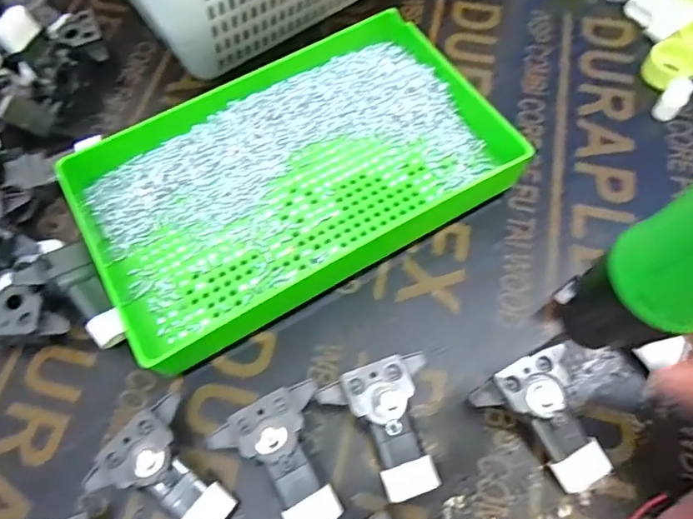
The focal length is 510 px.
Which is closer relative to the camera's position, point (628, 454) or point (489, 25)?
point (628, 454)

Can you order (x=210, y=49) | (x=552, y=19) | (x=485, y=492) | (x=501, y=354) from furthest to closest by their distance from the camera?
1. (x=552, y=19)
2. (x=210, y=49)
3. (x=501, y=354)
4. (x=485, y=492)

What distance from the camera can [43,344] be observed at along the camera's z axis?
0.295 m

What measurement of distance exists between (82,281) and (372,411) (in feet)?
0.591

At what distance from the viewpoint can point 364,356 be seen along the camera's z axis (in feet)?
0.946

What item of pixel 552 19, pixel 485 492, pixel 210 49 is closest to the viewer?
pixel 485 492

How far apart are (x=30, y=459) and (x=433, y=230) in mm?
259

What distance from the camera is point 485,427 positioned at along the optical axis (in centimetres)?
27.0

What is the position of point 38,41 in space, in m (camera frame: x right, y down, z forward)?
(-0.210, -0.149, 0.348)

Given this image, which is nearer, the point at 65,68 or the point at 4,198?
the point at 4,198

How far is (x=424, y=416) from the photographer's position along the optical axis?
274mm

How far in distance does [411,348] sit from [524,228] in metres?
0.106

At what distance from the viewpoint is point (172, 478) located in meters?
0.244

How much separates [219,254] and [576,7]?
13.25 inches

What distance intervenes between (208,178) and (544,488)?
258mm

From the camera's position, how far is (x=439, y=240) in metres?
0.318

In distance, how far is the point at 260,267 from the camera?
0.300 metres

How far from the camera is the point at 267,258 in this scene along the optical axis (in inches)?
11.88

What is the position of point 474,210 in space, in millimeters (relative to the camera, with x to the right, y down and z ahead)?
(81, -31, 327)

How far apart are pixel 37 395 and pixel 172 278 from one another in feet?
0.319

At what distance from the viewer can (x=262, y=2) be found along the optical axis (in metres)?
0.336

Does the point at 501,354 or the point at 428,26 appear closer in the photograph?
the point at 501,354

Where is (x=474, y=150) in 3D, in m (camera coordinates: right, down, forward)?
(0.082, -0.070, 0.331)
